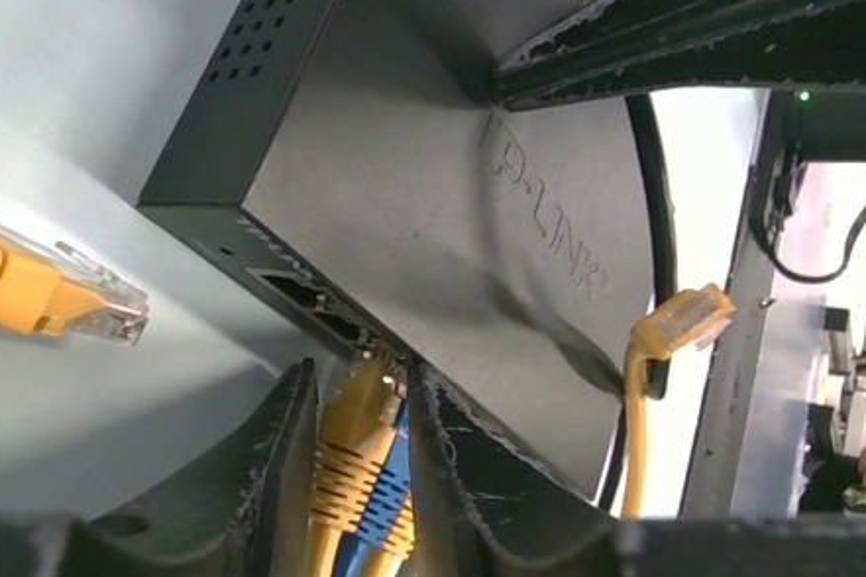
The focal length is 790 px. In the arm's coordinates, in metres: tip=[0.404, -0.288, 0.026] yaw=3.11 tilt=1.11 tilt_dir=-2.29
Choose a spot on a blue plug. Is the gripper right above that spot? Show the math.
Blue plug: pixel (395, 481)
Spot straight below the gripper: (277, 352)
Error right in the image ≈ 0.013 m
Error up in the image ≈ -0.027 m
Image right, in the arm's axes = (cos(yaw), sin(yaw)) = (cos(3.11), sin(3.11)) = (-1.000, 0.032)
Image up, in the arm's axes = (-sin(yaw), cos(yaw)) = (-0.032, -1.000)
Move = error right * image right + error up * image up = 0.013 * (-1.000, 0.032) + (-0.027) * (-0.032, -1.000) = (-0.012, 0.027) m
New position = tip + move = (0.404, -0.288) + (-0.012, 0.027) = (0.392, -0.261) m
Distance to move = sqrt((-0.012)^2 + 0.027^2) = 0.030 m
Lined up (within 0.02 m)? 0.030 >= 0.02, so no
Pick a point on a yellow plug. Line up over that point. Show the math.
Yellow plug: pixel (360, 422)
Spot straight below the gripper: (277, 352)
Error right in the image ≈ 0.004 m
Error up in the image ≈ -0.013 m
Image right, in the arm's axes = (cos(yaw), sin(yaw)) = (cos(3.11), sin(3.11)) = (-1.000, 0.032)
Image up, in the arm's axes = (-sin(yaw), cos(yaw)) = (-0.032, -1.000)
Move = error right * image right + error up * image up = 0.004 * (-1.000, 0.032) + (-0.013) * (-0.032, -1.000) = (-0.004, 0.013) m
New position = tip + move = (0.404, -0.288) + (-0.004, 0.013) = (0.400, -0.275) m
Distance to move = sqrt((-0.004)^2 + 0.013^2) = 0.014 m
Already lined up (within 0.02 m)? 0.014 < 0.02, so yes
